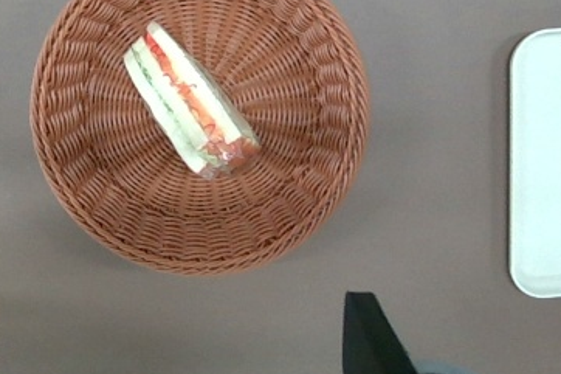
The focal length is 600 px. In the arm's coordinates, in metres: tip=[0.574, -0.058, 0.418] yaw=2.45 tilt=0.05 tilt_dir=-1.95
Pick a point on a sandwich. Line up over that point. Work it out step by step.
Sandwich: pixel (188, 104)
Where the gripper would land: (204, 129)
Offset right in the picture ≈ -0.013 m
Offset up in the picture ≈ 0.016 m
Picture right, in the arm's axes = (cos(yaw), sin(yaw)) = (cos(2.45), sin(2.45)) = (-0.770, 0.638)
Picture up, in the arm's axes = (-sin(yaw), cos(yaw)) = (-0.638, -0.770)
Move = offset right * picture right + offset up * picture up = -0.013 * (-0.770, 0.638) + 0.016 * (-0.638, -0.770) = (0.000, -0.021) m
New position = tip + move = (0.574, -0.058) + (0.000, -0.021) = (0.574, -0.079) m
Length of the move = sqrt(0.000^2 + (-0.021)^2) = 0.021 m
Lined up before the move (within 0.02 m)? 0.021 >= 0.02, so no
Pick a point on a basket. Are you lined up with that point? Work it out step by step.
Basket: pixel (90, 177)
Where the gripper would land: (204, 129)
Offset right in the picture ≈ -0.110 m
Offset up in the picture ≈ -0.059 m
Picture right, in the arm's axes = (cos(yaw), sin(yaw)) = (cos(2.45), sin(2.45)) = (-0.770, 0.638)
Picture up, in the arm's axes = (-sin(yaw), cos(yaw)) = (-0.638, -0.770)
Move = offset right * picture right + offset up * picture up = -0.110 * (-0.770, 0.638) + (-0.059) * (-0.638, -0.770) = (0.122, -0.025) m
New position = tip + move = (0.574, -0.058) + (0.122, -0.025) = (0.696, -0.083) m
Length of the move = sqrt(0.122^2 + (-0.025)^2) = 0.125 m
Lined up (within 0.02 m)? 0.125 >= 0.02, so no
